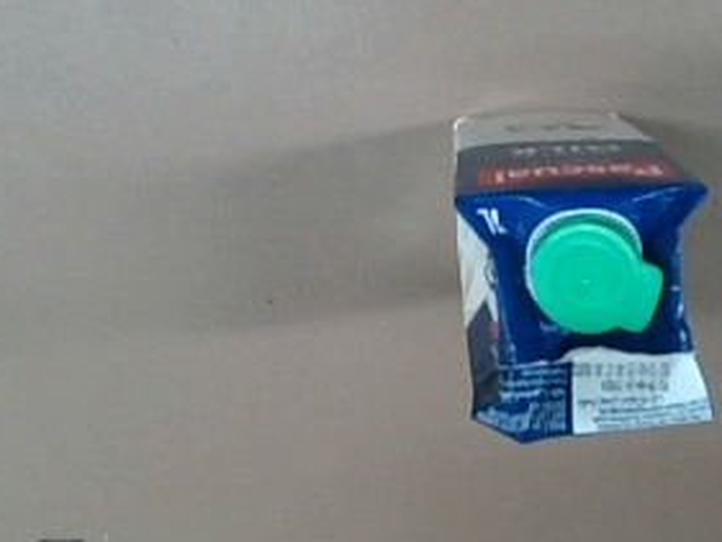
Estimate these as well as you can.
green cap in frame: true
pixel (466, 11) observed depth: 45 centimetres
